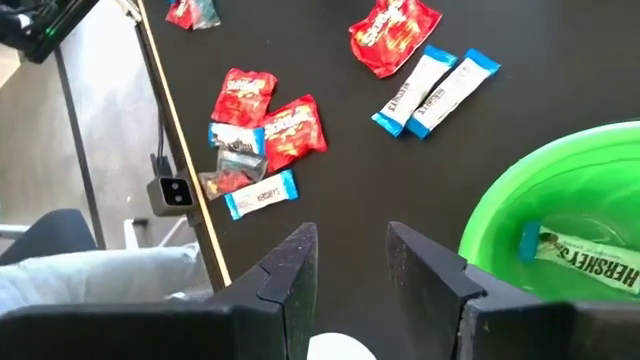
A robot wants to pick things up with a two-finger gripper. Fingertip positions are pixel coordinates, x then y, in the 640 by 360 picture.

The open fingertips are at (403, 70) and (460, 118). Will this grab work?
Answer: Yes

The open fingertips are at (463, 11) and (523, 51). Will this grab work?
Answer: No

